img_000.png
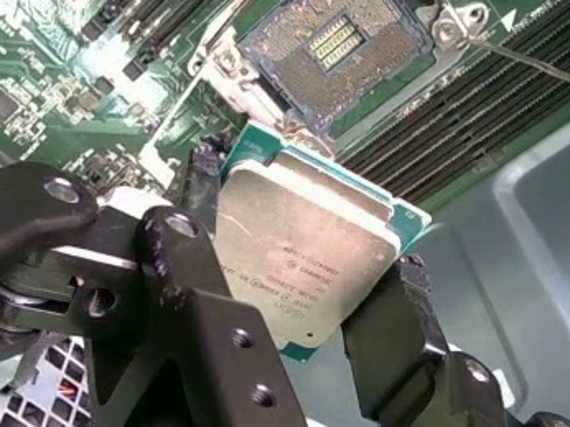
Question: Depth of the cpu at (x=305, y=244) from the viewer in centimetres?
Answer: 14.6 centimeters.

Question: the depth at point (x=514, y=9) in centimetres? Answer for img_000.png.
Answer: 26.0 centimeters.

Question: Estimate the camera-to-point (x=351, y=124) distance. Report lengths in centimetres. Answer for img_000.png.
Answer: 28.1 centimeters.

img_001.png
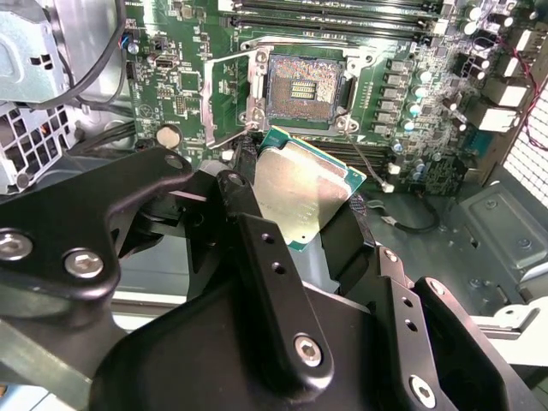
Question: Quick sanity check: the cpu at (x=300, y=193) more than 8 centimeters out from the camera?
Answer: Yes.

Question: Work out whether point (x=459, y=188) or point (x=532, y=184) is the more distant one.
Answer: Point (x=459, y=188).

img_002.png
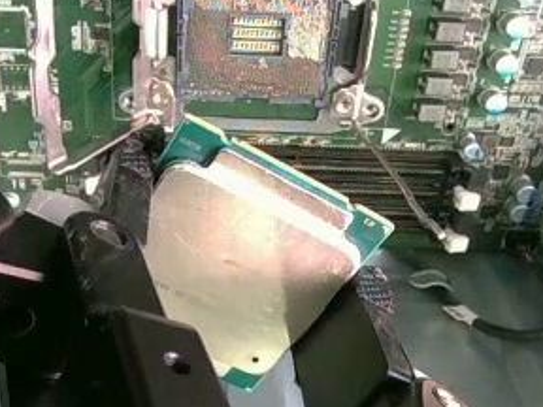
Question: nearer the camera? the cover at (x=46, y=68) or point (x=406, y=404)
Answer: Point (x=406, y=404).

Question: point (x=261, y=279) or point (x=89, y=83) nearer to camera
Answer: Point (x=261, y=279).

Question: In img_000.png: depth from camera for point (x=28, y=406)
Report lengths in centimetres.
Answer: 29.5 centimeters.

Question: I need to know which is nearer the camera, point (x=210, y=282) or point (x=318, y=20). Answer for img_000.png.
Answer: Point (x=210, y=282).

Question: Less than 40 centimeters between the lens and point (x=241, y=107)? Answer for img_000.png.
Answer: Yes.

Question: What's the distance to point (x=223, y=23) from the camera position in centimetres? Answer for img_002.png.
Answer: 27.9 centimeters.

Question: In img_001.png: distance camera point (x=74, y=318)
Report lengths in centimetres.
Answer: 6.1 centimeters.

